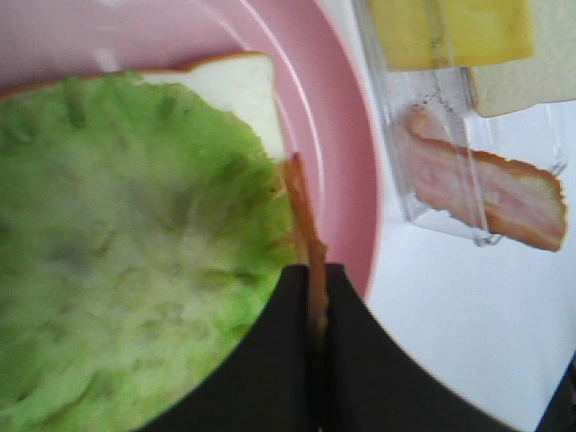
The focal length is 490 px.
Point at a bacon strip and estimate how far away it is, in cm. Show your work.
Location: (525, 209)
Edge pixels: (402, 144), (566, 228)
Size in pixels = sqrt((566 - 402)^2 + (228 - 144)^2) = 184 px
True size: about 9.3 cm
Distance from the camera = focal length * true size / size in pixels = 490 * 9.3 / 184 = 24.8 cm
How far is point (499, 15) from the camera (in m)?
0.21
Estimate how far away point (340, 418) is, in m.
0.06
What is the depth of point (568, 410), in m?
2.42
